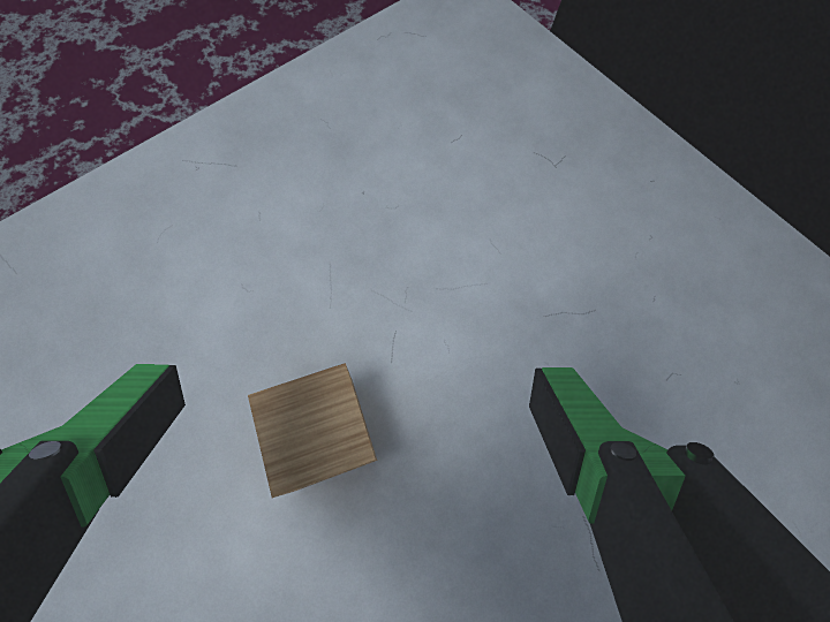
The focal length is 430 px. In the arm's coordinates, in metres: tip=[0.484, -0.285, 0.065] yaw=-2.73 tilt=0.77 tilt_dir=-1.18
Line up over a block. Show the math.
Block: pixel (310, 430)
Where the gripper would land, going straight down: (372, 422)
Error right in the image ≈ -0.024 m
Error up in the image ≈ -0.007 m
Image right, in the arm's axes = (cos(yaw), sin(yaw)) = (cos(-2.73), sin(-2.73)) = (-0.916, -0.400)
Image up, in the arm's axes = (-sin(yaw), cos(yaw)) = (0.400, -0.916)
Move = error right · image right + error up · image up = -0.024 · (-0.916, -0.400) + (-0.007) · (0.400, -0.916) = (0.019, 0.016) m
Target = tip + move = (0.484, -0.285) + (0.019, 0.016) = (0.503, -0.269) m
Distance to move = √(0.019² + 0.016²) = 0.025 m
Lined up already (within 0.02 m)? 0.025 ≥ 0.02, so no
